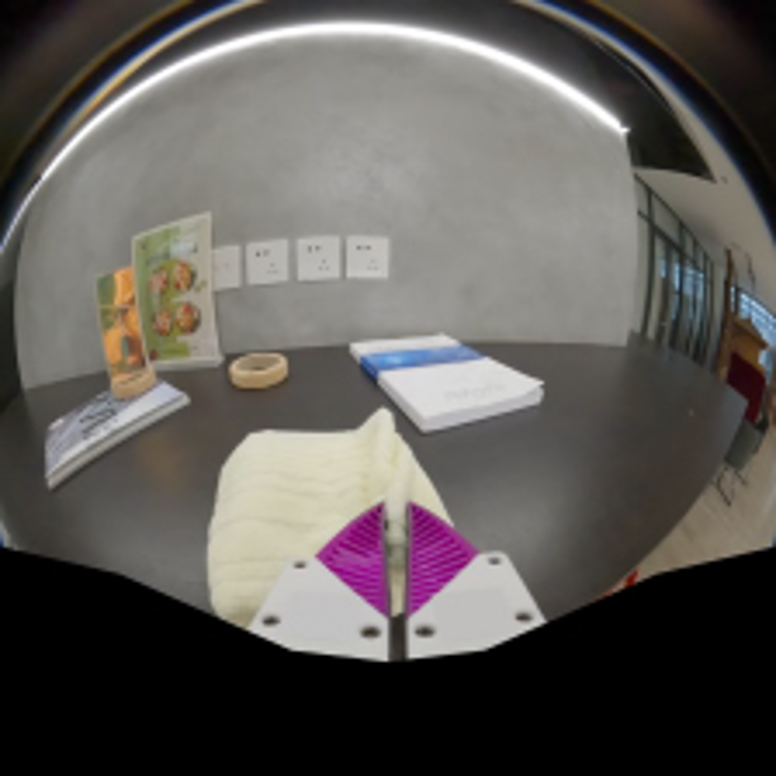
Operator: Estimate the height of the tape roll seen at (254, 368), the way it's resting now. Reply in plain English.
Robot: It's 2.8 centimeters tall.
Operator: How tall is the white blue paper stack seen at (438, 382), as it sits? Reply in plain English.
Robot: It stands 2.4 centimeters high.
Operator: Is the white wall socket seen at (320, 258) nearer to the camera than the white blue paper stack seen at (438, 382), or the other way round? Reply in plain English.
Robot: The white blue paper stack is closer.
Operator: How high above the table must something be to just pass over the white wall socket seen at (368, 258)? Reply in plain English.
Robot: It reaches 22.5 centimeters.
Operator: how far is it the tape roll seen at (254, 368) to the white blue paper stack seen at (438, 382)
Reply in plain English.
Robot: Straight line: 31.7 centimeters.
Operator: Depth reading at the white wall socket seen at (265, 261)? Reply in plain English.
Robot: I'd estimate 53.7 centimeters.
